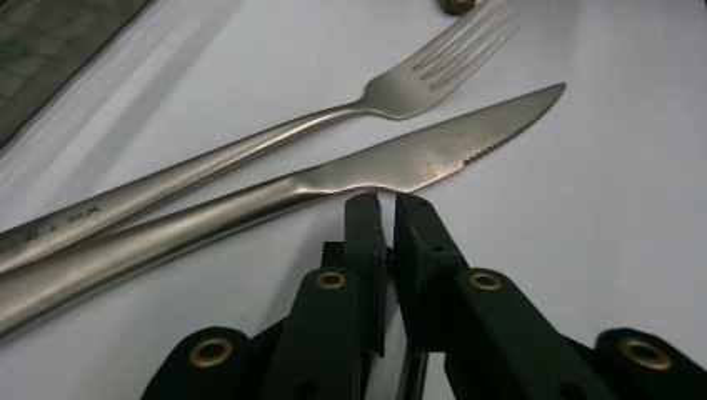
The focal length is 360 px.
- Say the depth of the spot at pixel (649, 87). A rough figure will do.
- 17 centimetres.
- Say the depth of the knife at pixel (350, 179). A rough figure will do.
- 12 centimetres.
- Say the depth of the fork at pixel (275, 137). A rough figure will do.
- 12 centimetres.
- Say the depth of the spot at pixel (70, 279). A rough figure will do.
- 10 centimetres.
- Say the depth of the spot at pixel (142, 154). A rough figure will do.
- 12 centimetres.
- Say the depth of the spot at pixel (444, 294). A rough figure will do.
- 7 centimetres.
